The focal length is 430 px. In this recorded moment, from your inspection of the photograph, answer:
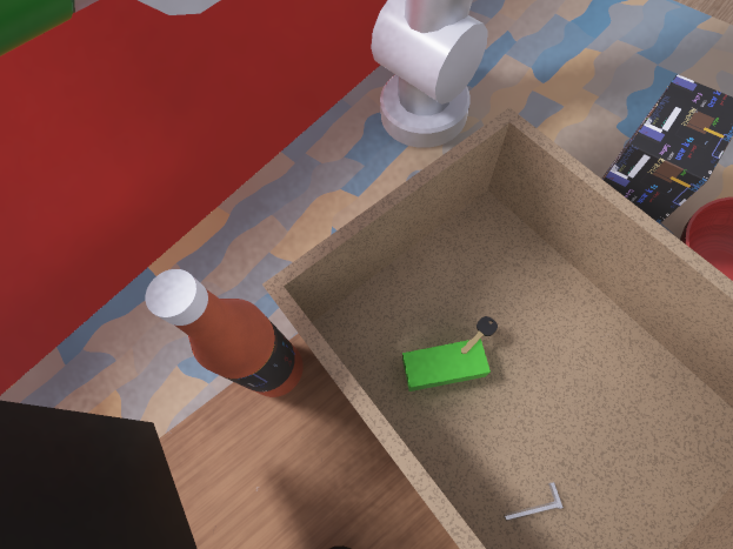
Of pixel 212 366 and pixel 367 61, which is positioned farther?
pixel 367 61

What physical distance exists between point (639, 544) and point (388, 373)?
26.6 cm

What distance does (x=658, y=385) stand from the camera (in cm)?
42.9

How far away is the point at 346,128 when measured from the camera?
0.59 meters

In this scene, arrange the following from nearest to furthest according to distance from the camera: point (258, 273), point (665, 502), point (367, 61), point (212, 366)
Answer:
point (212, 366), point (665, 502), point (258, 273), point (367, 61)

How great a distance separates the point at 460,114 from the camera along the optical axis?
54.1cm

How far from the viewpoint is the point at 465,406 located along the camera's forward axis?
434mm

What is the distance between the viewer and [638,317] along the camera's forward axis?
1.471ft

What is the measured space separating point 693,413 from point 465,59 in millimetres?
430

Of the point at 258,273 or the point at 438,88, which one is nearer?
the point at 438,88

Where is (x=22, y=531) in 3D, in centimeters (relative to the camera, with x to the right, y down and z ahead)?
(-14.6, 11.0, 18.4)

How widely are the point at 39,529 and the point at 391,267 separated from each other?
374 mm

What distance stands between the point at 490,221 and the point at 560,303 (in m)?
0.12

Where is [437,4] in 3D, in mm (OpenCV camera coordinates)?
(69, -265, 421)

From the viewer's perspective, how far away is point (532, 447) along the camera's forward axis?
415mm

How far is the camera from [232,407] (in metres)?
0.45

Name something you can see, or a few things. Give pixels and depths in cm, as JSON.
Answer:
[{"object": "box", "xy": [675, 147], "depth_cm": 36.1}, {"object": "block", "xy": [444, 365], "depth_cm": 42.4}, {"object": "hex key", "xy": [538, 508], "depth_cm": 39.0}]

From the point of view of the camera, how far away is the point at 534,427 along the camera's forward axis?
1.385ft
